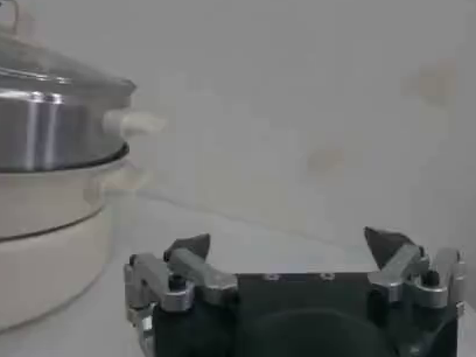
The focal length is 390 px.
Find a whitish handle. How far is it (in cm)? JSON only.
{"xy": [127, 124], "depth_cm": 34.1}
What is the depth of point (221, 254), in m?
0.54
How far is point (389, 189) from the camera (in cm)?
64.0
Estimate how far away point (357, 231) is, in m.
0.66
